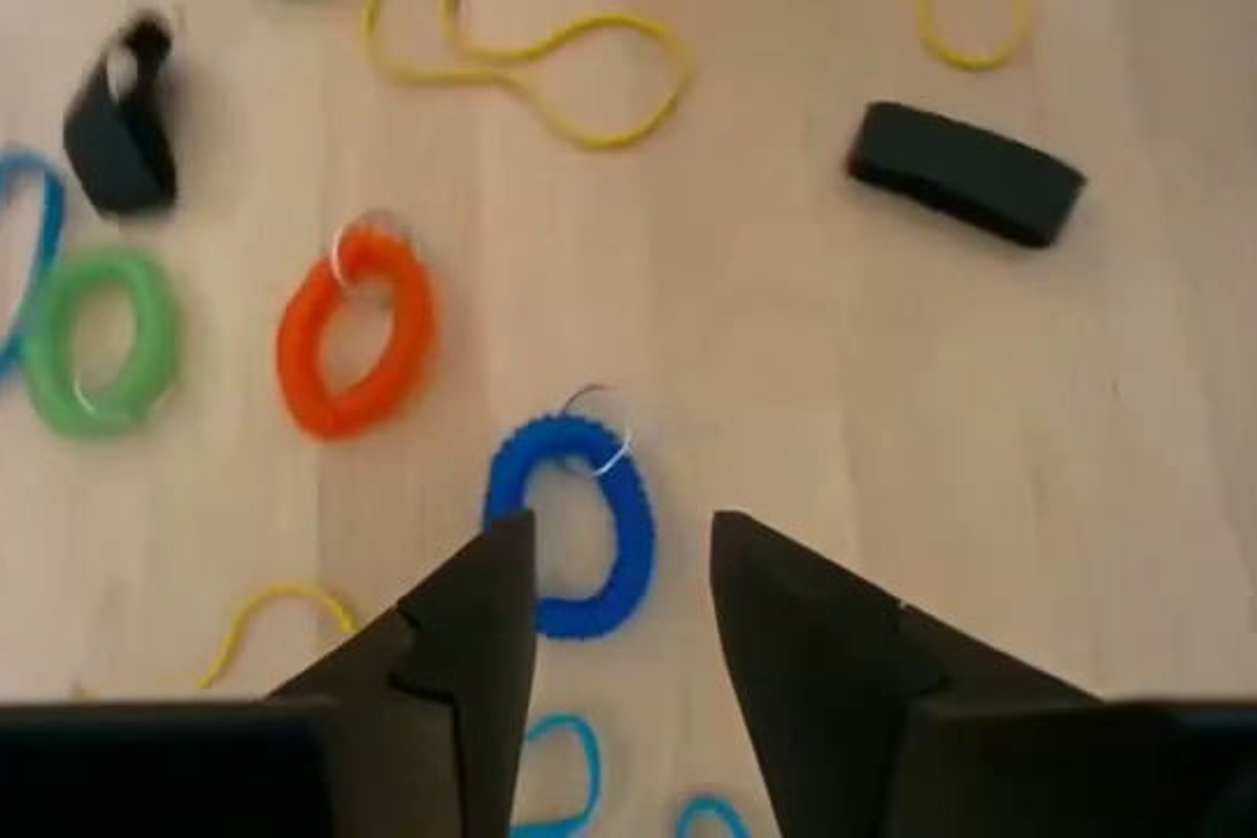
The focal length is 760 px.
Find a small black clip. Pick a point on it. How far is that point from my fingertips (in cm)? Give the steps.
Where the fingertips would meet: pixel (636, 545), depth: about 10.9 cm
Small black clip: pixel (117, 147), depth: about 20.8 cm
Ahead = object depth - fingertip depth = 20.8 - 10.9 = 9.9 cm
Right of the fingertips: about -13.4 cm
Down from the fingertips: about -9.3 cm
Total distance = sqrt(ahead^2 + right^2 + down^2) = sqrt(9.9^2 + (-13.4)^2 + (-9.3)^2) = 19.1 cm
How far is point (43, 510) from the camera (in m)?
0.21
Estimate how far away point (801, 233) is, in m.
0.21
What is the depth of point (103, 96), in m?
0.21
